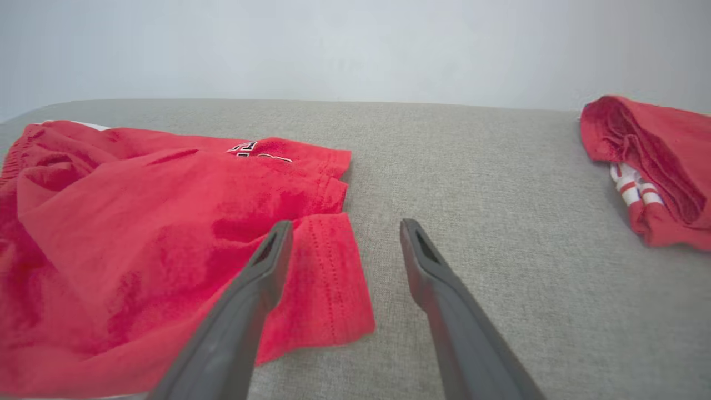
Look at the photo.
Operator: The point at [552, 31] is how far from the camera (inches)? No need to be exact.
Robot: 15
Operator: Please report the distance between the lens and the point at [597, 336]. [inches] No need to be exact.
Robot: 5
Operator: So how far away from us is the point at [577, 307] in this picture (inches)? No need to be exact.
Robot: 5
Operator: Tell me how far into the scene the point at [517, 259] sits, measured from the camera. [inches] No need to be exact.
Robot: 6
